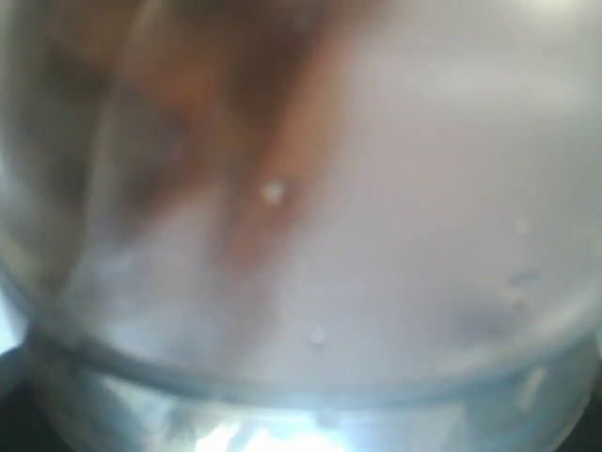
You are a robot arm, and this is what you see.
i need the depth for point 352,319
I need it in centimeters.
approximately 12.4 centimeters
